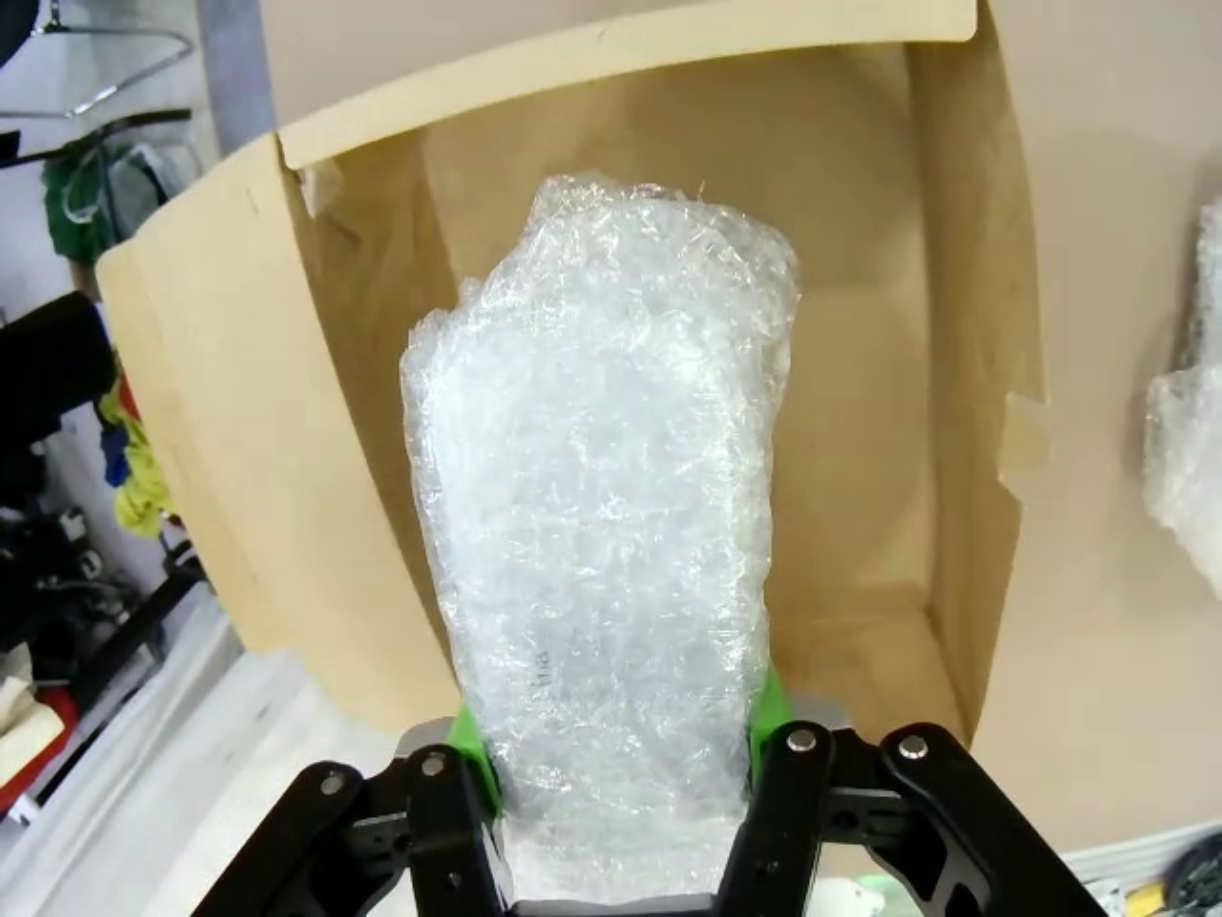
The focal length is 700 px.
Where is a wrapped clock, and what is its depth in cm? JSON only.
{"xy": [604, 499], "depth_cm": 10.1}
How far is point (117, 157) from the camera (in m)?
1.032
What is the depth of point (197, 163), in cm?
114.2
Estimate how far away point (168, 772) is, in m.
1.127
